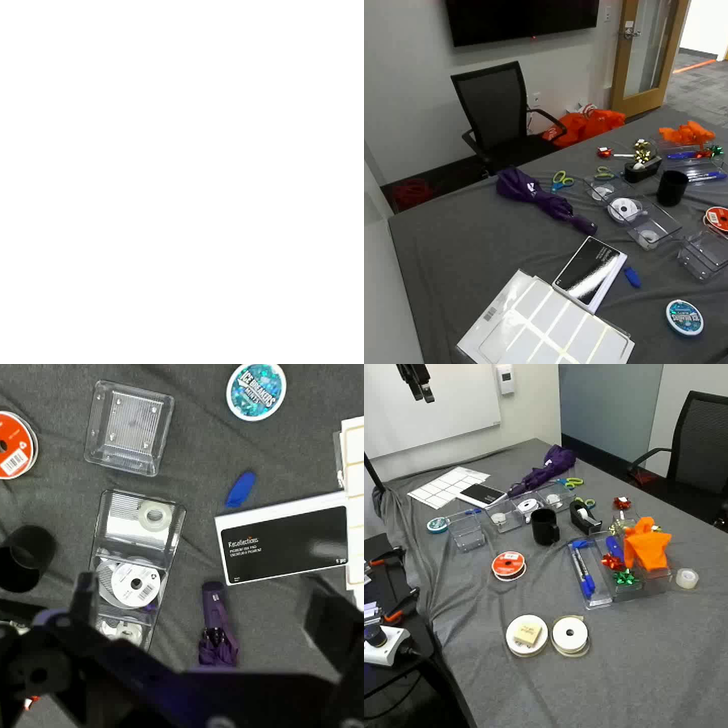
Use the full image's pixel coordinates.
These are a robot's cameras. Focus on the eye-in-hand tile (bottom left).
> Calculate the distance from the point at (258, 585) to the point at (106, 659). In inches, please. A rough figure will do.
24 in
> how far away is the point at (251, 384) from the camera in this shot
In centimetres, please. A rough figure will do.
53 cm
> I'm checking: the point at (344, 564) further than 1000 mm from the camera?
No
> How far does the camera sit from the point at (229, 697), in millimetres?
87 mm
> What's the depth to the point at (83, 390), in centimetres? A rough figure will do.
53 cm
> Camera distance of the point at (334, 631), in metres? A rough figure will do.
0.14 m
